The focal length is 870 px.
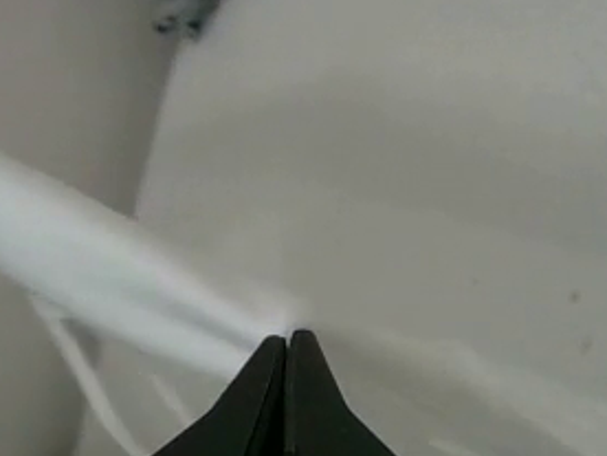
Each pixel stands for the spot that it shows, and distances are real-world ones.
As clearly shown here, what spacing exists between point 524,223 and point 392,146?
13.7 centimetres

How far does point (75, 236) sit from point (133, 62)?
765 millimetres

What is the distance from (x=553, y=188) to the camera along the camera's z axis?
0.48 m

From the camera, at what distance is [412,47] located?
1.999 feet

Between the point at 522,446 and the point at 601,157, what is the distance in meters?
0.16

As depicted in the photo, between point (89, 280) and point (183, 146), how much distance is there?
623mm

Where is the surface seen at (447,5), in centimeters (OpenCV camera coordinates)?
(9.9, -15.2, 59.3)

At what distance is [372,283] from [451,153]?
9.9 centimetres

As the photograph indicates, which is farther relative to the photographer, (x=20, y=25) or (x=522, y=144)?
(x=20, y=25)

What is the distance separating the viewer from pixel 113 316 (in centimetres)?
22.4

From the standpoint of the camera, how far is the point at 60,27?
2.963 feet

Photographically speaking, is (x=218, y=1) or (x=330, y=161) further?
(x=218, y=1)

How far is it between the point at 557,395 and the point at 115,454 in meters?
0.47

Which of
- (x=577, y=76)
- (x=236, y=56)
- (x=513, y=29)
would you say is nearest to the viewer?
(x=577, y=76)

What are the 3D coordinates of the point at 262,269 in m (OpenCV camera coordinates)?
(-0.031, 0.033, 0.673)

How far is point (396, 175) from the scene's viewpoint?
58.2 cm

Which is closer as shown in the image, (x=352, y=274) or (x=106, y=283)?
(x=106, y=283)

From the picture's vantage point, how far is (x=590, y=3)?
495 mm

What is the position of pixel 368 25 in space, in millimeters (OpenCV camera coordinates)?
(49, -153, 659)

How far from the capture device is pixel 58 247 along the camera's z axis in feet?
0.75

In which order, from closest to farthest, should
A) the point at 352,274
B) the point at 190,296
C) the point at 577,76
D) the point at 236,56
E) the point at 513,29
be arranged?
the point at 190,296, the point at 577,76, the point at 513,29, the point at 352,274, the point at 236,56

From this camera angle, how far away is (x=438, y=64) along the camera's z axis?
1.904 feet

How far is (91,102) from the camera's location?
92.3 cm
